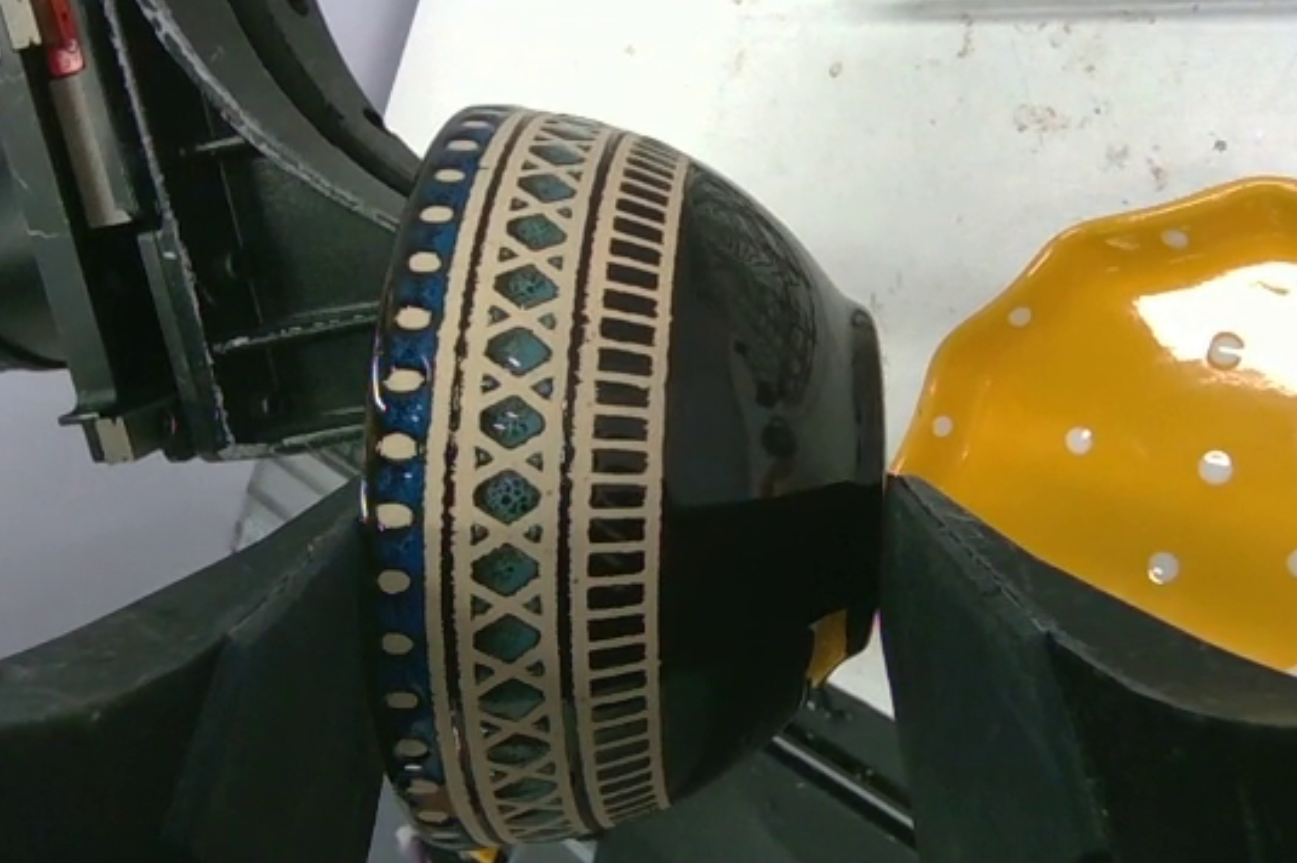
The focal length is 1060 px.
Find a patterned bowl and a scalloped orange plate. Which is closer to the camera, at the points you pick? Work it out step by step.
Patterned bowl: pixel (619, 517), depth ≈ 11.4 cm
Scalloped orange plate: pixel (1290, 408), depth ≈ 27.1 cm
Depths: 11.4 < 27.1
Answer: patterned bowl
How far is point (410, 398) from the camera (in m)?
0.114
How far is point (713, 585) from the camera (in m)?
0.121
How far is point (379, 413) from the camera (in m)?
0.115
